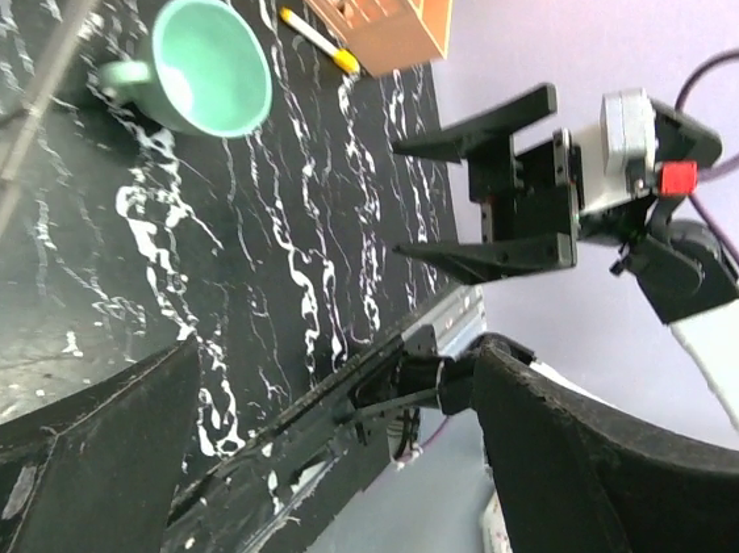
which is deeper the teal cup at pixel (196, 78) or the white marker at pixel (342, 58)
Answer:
The white marker.
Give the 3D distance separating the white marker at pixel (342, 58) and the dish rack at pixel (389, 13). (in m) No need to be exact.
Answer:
~0.06 metres.
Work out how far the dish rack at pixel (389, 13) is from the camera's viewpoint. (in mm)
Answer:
~497 millimetres.
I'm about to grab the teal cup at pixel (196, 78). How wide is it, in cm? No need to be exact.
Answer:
~8 centimetres.
